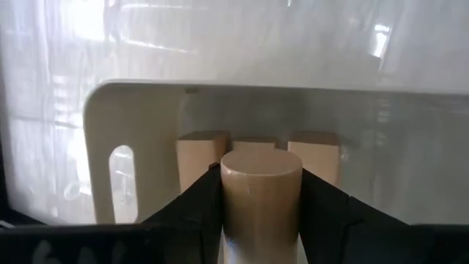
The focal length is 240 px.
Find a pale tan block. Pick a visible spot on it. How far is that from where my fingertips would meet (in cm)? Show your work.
Where the fingertips would meet: pixel (258, 175), depth ≈ 11.0 cm
Pale tan block: pixel (246, 143), depth ≈ 17.4 cm
Ahead = object depth - fingertip depth = 17.4 - 11.0 = 6.4 cm
Right of the fingertips ≈ -0.3 cm
Down from the fingertips ≈ -1.2 cm
Distance = √(ahead² + right² + down²) = √(6.4² + (-0.3)² + (-1.2)²) = 6.5 cm
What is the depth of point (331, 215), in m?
0.067
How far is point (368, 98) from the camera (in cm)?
15.4
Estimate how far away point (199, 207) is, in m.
0.067
